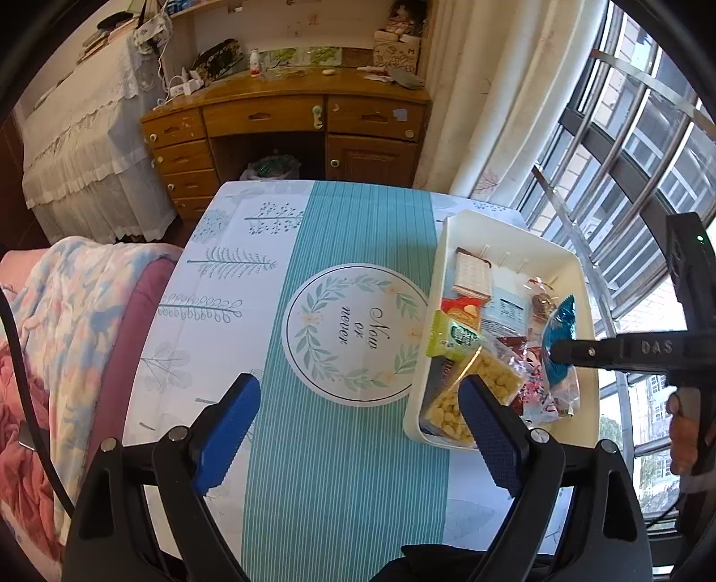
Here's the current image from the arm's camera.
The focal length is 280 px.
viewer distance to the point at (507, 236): 15.0 inches.
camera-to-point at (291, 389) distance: 12.5 inches.
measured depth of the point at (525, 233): 14.2 inches.
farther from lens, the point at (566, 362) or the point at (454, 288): The point at (454, 288).
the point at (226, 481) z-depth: 9.9 inches.
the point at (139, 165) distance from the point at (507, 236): 59.1 inches.
